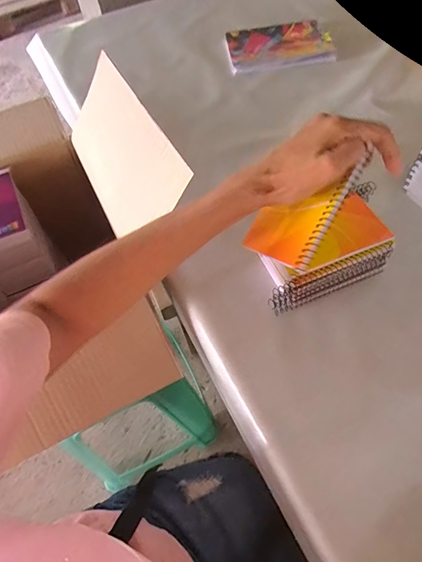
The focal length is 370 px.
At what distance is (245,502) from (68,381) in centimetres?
28.9

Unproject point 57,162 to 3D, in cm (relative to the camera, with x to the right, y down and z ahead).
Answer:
(-23.9, -18.4, 57.7)

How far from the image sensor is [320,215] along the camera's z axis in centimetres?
33.5

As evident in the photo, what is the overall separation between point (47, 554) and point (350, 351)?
1.056 feet

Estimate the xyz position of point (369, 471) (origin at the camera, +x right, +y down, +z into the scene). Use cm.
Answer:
(14.7, 17.7, 34.5)

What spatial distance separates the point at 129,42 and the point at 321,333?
69.6 cm

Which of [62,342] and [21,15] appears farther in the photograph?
[21,15]

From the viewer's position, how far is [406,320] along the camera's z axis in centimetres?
41.9

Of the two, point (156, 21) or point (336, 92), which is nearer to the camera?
point (336, 92)

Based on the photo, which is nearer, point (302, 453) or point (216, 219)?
point (216, 219)

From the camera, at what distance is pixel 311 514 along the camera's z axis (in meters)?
0.337

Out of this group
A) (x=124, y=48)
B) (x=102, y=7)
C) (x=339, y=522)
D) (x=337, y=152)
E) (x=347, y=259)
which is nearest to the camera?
(x=337, y=152)

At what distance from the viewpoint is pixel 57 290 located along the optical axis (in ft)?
1.056

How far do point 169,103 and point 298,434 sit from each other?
54.3 centimetres

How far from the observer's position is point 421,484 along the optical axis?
0.336m

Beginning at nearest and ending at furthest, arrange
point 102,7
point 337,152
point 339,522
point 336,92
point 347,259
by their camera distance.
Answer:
point 337,152
point 339,522
point 347,259
point 336,92
point 102,7

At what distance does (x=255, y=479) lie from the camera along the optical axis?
52.8 centimetres

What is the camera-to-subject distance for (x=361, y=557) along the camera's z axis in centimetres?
31.8

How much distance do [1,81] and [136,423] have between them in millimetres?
1769

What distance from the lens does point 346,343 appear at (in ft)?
1.346

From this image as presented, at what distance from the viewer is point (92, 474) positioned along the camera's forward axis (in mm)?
1073

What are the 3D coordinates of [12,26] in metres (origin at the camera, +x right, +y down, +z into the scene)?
(-1.037, -1.330, 1.932)
